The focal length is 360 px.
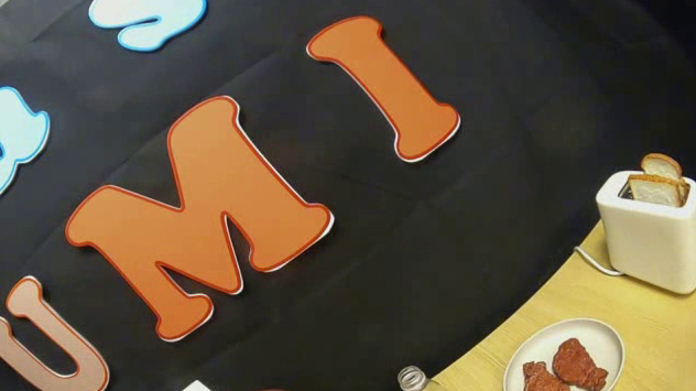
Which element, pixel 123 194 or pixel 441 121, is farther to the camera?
pixel 441 121

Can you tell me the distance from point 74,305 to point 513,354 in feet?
2.572

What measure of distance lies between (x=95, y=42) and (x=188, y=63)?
19.0 centimetres

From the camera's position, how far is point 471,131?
62.1cm

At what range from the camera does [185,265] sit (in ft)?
1.590

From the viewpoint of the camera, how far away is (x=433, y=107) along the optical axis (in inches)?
23.65

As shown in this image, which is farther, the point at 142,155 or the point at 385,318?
the point at 385,318

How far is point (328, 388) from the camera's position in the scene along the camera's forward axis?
1.831 feet

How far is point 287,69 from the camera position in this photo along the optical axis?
53.5 cm

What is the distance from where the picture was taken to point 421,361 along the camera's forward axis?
602 mm

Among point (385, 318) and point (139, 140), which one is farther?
point (385, 318)

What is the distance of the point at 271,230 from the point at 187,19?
43.6cm

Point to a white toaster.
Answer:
[653, 229]

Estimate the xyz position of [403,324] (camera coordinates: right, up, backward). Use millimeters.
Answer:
(110, -248, -589)

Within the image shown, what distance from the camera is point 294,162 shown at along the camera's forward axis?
0.535 metres

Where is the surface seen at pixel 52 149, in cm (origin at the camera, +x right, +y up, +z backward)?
(-46.4, 11.9, -43.1)

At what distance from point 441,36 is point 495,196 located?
1.145 feet

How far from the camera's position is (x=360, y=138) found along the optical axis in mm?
565
